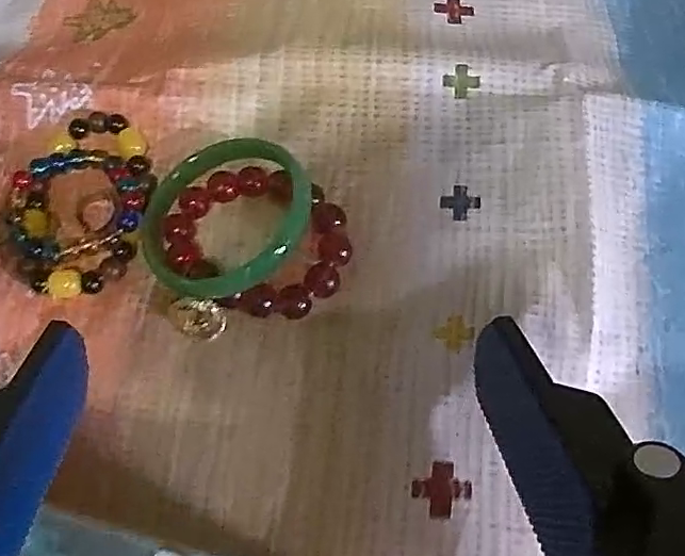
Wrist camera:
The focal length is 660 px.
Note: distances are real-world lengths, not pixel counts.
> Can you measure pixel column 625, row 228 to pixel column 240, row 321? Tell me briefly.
approx 6.2 inches
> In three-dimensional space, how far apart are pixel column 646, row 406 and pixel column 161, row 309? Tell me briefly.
Best guess: 7.5 inches.
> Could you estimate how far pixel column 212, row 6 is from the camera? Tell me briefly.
Maybe 12.1 inches.
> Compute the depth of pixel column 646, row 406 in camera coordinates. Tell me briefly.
Depth: 8.8 inches.
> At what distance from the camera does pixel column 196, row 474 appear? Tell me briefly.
Roughly 8.8 inches.
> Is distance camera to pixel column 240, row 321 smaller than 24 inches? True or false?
true
